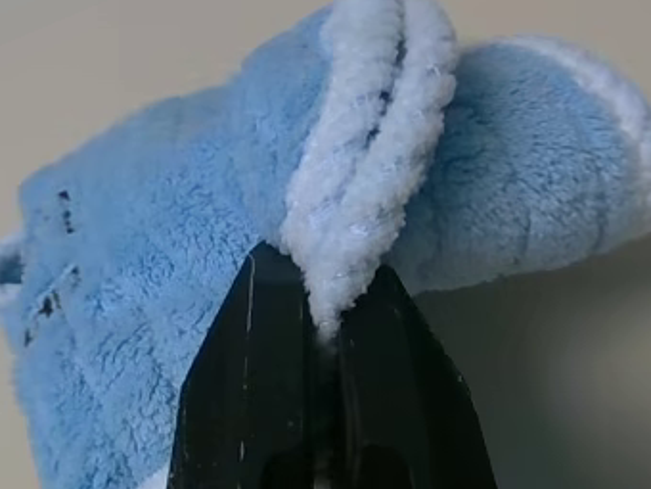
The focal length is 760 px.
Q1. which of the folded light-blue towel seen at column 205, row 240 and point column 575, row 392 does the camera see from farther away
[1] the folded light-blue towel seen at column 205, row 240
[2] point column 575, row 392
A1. 2

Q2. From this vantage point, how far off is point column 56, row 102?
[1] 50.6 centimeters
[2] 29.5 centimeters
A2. 2

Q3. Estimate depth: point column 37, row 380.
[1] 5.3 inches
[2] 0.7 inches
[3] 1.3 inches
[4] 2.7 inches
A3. 1

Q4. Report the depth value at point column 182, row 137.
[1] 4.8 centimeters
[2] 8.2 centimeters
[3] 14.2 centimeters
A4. 3

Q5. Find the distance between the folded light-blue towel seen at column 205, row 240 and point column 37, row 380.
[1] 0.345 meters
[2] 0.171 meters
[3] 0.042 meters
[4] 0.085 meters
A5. 3

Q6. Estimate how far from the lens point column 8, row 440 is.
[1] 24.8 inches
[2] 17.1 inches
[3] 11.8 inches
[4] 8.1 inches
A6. 4

